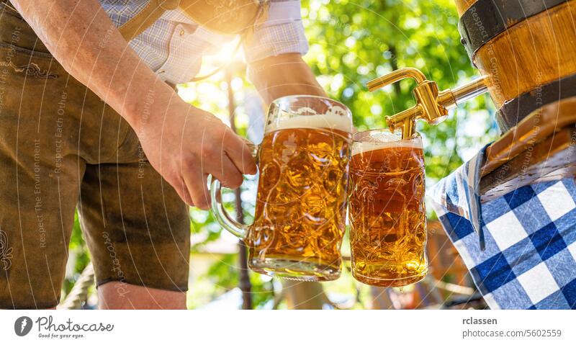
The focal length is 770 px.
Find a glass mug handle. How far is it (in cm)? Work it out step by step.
Position in the image: (220, 208)
Edges: (225, 228), (247, 142)
Size in the image = √((247 − 225)² + (228 − 142)²) = 89 px
Physical size ≈ 9.9 cm
Distance from the camera = focal length × physical size ÷ size in the image = 770 × 9.9 ÷ 89 = 85.7 cm
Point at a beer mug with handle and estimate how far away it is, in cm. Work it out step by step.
Position in the image: (298, 191)
Edges: (285, 277), (312, 96)
Size in the image = √((312 − 285)² + (277 − 96)²) = 183 px
Physical size ≈ 19.6 cm
Distance from the camera = focal length × physical size ÷ size in the image = 770 × 19.6 ÷ 183 = 82.5 cm
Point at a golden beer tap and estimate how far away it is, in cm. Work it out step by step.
Position in the image: (425, 99)
Edges: (369, 90), (487, 90)
Size in the image = 487 − 369 = 118 px
Physical size ≈ 13.3 cm
Distance from the camera = focal length × physical size ÷ size in the image = 770 × 13.3 ÷ 118 = 86.8 cm
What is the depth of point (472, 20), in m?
0.856
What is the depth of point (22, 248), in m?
1.045
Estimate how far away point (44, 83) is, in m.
1.068
